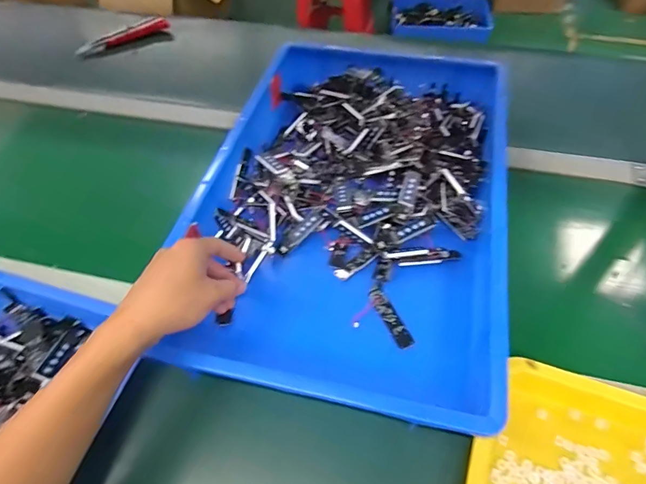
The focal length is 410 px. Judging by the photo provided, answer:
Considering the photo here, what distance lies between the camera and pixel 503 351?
36.5 centimetres

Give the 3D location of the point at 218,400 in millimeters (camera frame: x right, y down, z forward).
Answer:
(-122, 187, 491)

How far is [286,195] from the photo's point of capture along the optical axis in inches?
21.63

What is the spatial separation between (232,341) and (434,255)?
258 millimetres

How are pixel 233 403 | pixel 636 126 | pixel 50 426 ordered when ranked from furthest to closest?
pixel 636 126
pixel 233 403
pixel 50 426

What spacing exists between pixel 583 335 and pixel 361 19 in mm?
1825

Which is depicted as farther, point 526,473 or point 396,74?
point 396,74

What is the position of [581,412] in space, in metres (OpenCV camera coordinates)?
(0.251, 0.165, 0.390)

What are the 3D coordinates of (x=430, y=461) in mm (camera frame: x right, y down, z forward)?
(127, 258, 479)

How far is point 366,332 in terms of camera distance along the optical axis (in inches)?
18.12

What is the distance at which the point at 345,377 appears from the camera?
17.24 inches

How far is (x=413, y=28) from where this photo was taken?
2225 mm

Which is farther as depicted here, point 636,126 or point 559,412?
point 636,126

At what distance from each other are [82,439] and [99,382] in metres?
0.043

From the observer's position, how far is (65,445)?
30.1cm

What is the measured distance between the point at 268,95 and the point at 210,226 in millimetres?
254

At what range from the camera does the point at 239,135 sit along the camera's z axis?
566 mm

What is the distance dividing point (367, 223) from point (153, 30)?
0.720 meters

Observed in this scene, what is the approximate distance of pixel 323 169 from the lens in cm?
58.0

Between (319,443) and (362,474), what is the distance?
61 millimetres

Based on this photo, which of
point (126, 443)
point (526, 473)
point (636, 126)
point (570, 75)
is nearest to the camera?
point (526, 473)

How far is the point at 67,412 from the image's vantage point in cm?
30.1

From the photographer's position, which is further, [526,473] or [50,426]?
[526,473]
